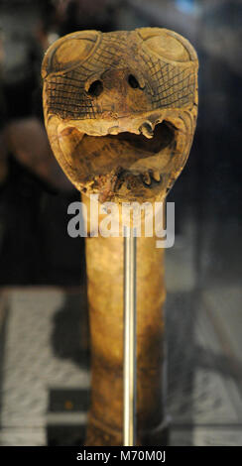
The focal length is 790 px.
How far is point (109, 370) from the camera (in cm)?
78.6
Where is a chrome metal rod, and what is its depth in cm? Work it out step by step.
Location: (129, 341)
Opposite edges: (129, 444), (131, 230)
Span in pixels = √((131 - 129)² + (444 - 230)²) = 214 px
True span ≈ 18.5 cm
Depth = focal length × true span / span in pixels = 790 × 18.5 / 214 = 68.3 cm
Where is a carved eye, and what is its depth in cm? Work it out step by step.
Location: (69, 52)
Opposite edges: (42, 69), (100, 33)
Span in pixels = √((100 - 42)² + (69 - 33)²) = 68 px
True span ≈ 5.7 cm
Depth = focal length × true span / span in pixels = 790 × 5.7 / 68 = 66.2 cm
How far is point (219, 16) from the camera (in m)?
0.832
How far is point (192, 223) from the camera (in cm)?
97.6
